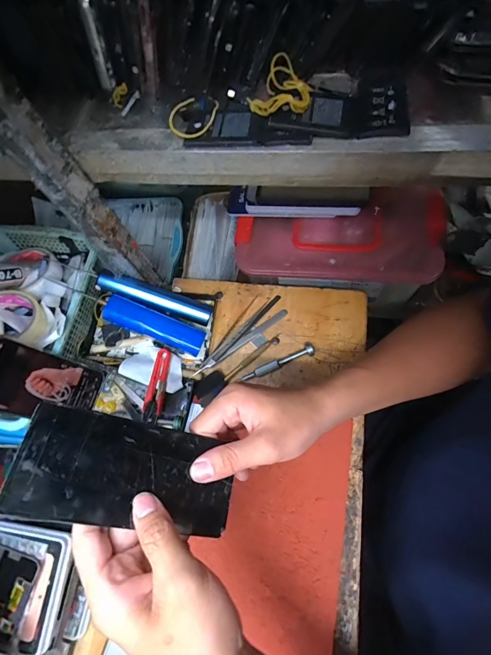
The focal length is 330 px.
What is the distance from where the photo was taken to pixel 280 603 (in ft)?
1.125

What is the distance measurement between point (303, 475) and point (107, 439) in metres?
0.236

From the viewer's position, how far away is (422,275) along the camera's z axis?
18.79 inches

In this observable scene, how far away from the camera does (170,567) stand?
0.662ft

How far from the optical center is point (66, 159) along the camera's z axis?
28.8 centimetres

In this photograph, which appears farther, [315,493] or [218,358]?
[218,358]

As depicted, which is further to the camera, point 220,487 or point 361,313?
point 361,313

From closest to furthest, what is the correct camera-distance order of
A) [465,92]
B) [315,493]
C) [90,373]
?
[465,92] → [315,493] → [90,373]

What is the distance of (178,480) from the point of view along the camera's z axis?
0.258 metres

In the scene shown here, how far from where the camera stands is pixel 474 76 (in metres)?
0.235

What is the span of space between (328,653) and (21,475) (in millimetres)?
338

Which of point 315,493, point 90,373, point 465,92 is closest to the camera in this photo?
point 465,92

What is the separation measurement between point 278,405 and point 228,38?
0.278 meters

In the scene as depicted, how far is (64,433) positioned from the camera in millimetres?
231

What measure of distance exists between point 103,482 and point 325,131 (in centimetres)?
30.7

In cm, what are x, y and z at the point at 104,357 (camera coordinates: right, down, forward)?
(-19.5, 4.2, 45.7)

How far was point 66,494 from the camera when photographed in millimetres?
221

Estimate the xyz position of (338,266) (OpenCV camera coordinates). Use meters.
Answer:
(0.141, -0.092, 0.496)

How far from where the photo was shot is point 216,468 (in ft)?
0.858

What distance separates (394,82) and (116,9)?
8.46 inches

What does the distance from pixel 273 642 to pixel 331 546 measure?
0.347 feet

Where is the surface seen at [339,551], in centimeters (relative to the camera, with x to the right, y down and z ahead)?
(10.1, 24.1, 35.3)
